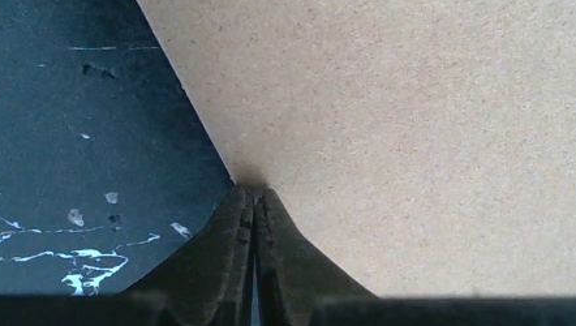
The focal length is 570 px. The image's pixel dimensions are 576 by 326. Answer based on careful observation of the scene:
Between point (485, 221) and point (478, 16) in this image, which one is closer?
point (478, 16)

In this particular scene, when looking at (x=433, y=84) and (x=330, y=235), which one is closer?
(x=433, y=84)

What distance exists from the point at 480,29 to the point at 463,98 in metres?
0.02

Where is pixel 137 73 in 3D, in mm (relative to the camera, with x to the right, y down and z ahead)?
(-32, -19, 116)

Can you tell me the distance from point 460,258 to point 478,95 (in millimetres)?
77

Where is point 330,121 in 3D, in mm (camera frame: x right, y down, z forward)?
(10, -10, 135)

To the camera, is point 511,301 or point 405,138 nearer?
point 511,301

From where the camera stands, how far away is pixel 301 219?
16.2 cm

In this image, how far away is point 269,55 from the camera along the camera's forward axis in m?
0.12

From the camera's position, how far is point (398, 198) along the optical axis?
164mm

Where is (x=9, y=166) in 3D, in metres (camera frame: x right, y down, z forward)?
(-0.064, 0.001, 0.126)

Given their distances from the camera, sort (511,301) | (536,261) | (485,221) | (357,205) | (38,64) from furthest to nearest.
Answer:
(536,261)
(485,221)
(357,205)
(38,64)
(511,301)

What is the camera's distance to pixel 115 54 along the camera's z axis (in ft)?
0.36

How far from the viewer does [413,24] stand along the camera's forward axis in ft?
0.39

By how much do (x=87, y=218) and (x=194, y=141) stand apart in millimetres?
37

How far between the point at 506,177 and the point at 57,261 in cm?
13.0

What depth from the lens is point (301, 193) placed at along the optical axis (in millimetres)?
153

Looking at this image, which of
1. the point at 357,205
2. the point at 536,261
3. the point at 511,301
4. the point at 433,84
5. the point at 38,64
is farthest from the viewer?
the point at 536,261

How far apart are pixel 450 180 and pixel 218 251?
0.09 metres

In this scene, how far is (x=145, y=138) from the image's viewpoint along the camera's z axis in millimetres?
130

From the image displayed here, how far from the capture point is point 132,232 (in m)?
0.15

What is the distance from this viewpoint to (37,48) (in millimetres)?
105
